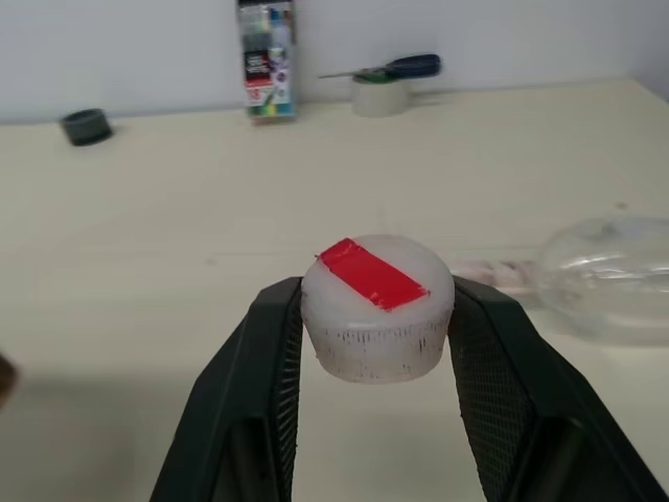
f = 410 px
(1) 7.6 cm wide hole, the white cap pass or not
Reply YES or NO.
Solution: YES
